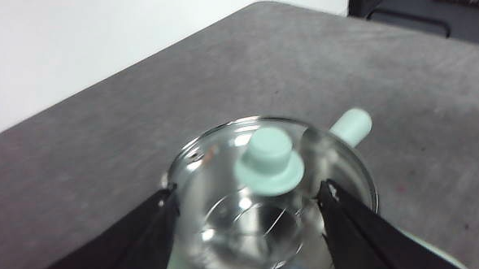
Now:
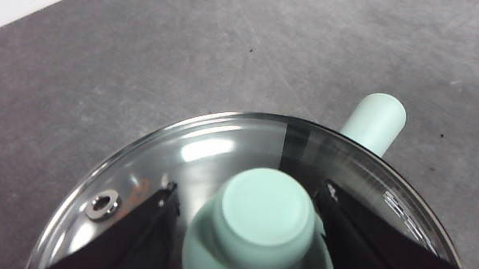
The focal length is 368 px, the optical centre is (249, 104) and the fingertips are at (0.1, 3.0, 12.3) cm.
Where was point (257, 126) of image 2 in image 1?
[273, 125]
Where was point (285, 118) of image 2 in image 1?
[290, 120]
